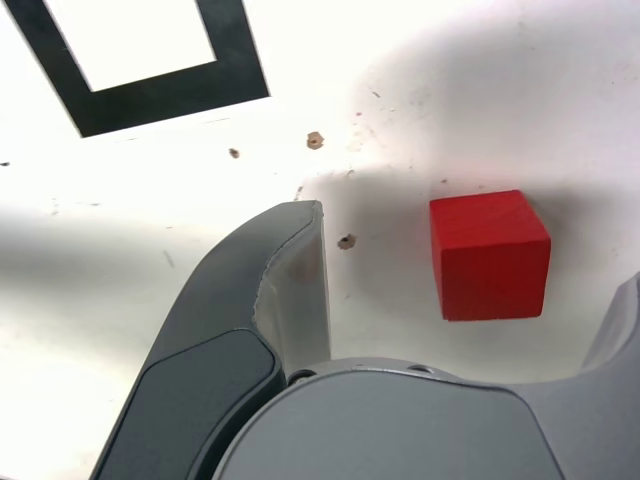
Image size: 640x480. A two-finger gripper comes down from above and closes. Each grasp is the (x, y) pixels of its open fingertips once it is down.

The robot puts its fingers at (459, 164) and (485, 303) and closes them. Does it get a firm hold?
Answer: Yes

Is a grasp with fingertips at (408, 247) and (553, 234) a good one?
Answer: Yes

